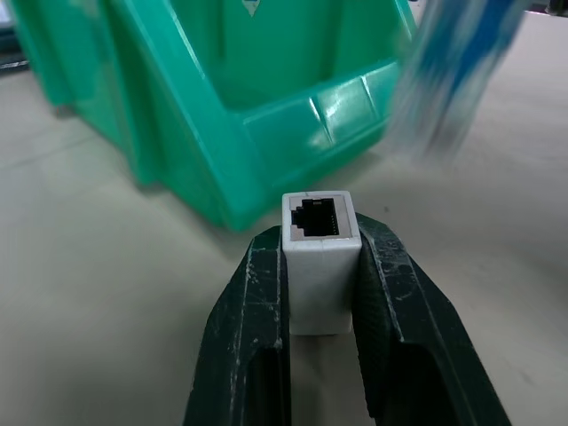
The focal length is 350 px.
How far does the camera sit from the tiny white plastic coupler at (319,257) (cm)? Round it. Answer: Depth: 8 centimetres.
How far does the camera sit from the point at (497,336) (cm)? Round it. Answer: Depth: 9 centimetres.
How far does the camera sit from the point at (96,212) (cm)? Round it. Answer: Depth: 13 centimetres.
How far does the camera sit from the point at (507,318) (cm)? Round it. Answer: Depth: 10 centimetres.
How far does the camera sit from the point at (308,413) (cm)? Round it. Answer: Depth: 7 centimetres.
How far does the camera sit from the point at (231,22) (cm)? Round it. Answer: Depth: 19 centimetres.
